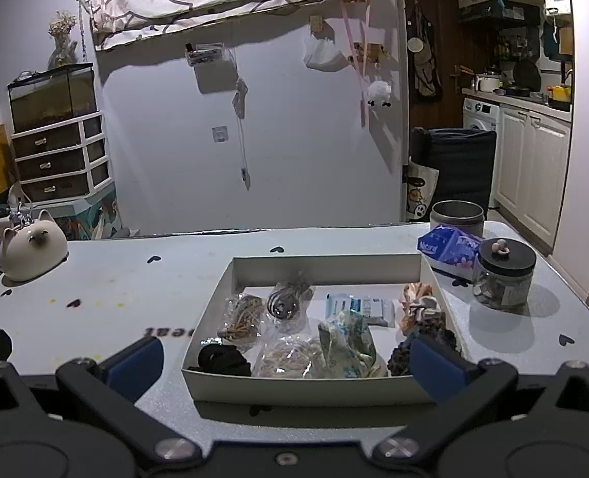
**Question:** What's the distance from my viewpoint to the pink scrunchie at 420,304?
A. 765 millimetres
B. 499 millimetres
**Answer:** B

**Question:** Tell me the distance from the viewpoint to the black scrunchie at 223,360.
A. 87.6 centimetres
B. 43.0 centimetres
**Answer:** B

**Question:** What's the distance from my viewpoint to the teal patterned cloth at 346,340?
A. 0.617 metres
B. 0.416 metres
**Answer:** B

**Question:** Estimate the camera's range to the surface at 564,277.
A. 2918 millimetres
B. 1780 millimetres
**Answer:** B

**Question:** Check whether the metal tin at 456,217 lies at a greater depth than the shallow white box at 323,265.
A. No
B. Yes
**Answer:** B

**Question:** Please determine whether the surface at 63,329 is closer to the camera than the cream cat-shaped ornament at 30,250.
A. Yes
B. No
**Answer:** A

